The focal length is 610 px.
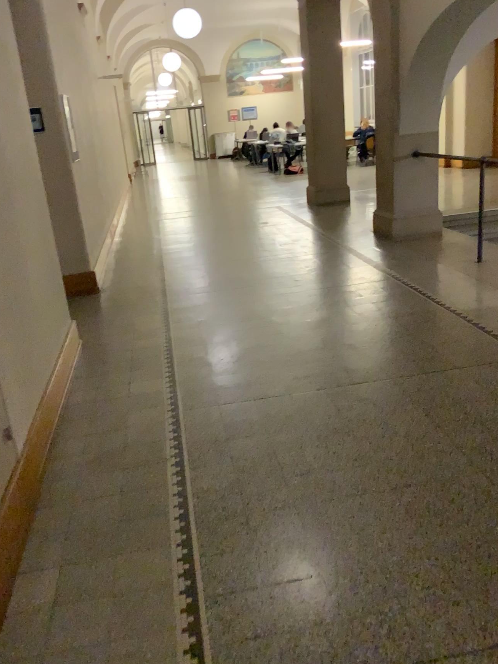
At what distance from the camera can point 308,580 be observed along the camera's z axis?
205 centimetres

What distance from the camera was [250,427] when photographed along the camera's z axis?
3.09 metres

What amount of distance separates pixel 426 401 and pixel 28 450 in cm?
197

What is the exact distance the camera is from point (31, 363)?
3015 mm

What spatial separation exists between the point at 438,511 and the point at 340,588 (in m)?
0.56

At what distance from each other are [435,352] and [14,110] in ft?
8.87

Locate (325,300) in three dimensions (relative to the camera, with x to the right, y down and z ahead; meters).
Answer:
(0.63, -0.26, 4.97)

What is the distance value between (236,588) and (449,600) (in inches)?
26.7

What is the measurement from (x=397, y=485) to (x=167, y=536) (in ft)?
3.11

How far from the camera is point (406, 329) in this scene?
4198 mm

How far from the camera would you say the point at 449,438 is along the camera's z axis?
281cm

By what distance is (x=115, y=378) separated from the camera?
3854 mm

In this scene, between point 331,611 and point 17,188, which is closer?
point 331,611

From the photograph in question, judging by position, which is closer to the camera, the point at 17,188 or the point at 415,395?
the point at 17,188

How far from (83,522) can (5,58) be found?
213 cm

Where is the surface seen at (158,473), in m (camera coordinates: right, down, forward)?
(-0.41, 0.64, 2.78)

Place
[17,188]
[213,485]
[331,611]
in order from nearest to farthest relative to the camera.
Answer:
[331,611], [213,485], [17,188]

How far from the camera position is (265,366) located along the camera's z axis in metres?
3.81

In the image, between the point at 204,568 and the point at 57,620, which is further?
the point at 204,568

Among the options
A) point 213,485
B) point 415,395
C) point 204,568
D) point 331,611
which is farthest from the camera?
point 415,395

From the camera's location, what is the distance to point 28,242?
3.21m

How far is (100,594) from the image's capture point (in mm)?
2083

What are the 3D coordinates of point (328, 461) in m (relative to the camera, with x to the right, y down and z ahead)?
(0.35, 0.58, 2.73)
